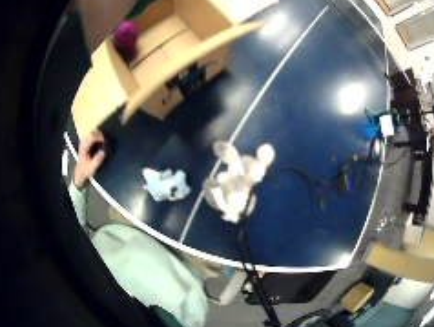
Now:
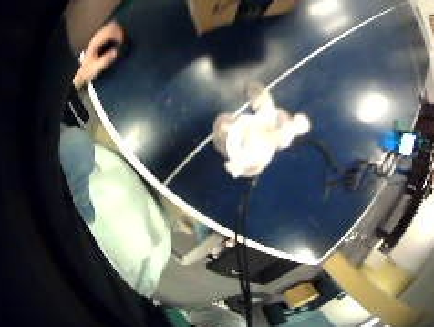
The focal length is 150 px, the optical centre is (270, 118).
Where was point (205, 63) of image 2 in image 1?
[174, 140]
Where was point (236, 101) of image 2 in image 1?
[209, 161]
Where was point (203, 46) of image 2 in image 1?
[168, 126]
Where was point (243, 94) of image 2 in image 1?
[212, 154]
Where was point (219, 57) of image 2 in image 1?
[184, 131]
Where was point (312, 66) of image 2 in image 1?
[262, 106]
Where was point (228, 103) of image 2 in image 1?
[204, 165]
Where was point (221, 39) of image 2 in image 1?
[179, 115]
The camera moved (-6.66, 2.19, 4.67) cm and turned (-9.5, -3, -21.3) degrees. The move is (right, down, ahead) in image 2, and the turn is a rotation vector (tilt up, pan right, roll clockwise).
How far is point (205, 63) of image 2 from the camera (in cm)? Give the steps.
Match in image 1: (174, 140)
Lens distortion: too large to triangulate
Depth: about 22.7 cm
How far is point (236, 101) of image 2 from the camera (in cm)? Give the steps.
Match in image 1: (209, 161)
Lens distortion: too large to triangulate
Depth: about 24.9 cm
